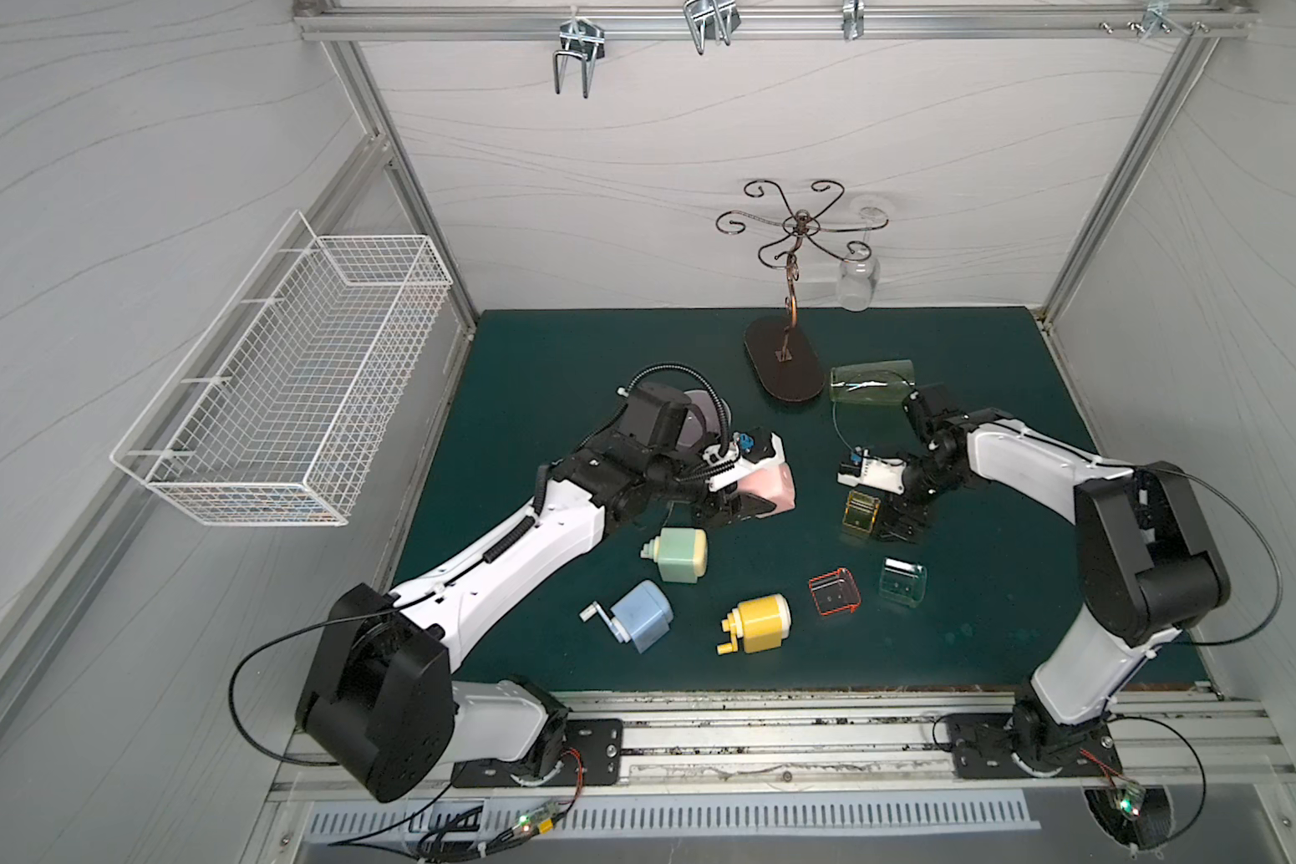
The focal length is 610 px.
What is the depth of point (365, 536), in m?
0.92
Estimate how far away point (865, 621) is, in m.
0.85
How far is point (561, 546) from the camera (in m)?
0.53
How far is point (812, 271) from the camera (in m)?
0.99
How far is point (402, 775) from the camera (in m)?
0.42
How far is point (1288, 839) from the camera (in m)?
0.70
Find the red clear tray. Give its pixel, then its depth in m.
(836, 592), 0.879 m
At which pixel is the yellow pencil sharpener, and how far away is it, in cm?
(756, 623), 77.4 cm
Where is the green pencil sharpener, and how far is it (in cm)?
(680, 553), 84.0 cm
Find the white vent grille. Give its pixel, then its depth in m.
(602, 818), 0.712 m
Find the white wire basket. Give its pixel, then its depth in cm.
(287, 404), 69.9 cm
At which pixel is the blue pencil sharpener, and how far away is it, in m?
(644, 615), 0.784 m
